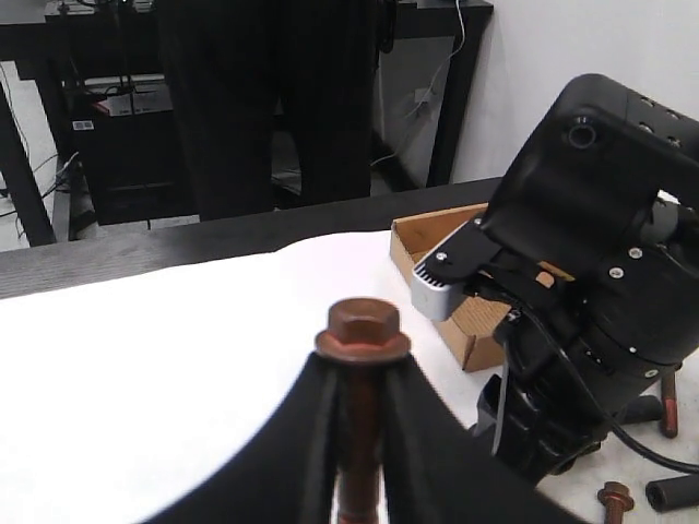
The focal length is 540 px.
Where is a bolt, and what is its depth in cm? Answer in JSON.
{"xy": [615, 497], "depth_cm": 32.7}
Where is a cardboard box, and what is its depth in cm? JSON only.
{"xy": [484, 317], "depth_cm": 46.1}
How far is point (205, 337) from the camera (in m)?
0.430
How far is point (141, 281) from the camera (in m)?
0.481
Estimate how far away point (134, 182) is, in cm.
160.5
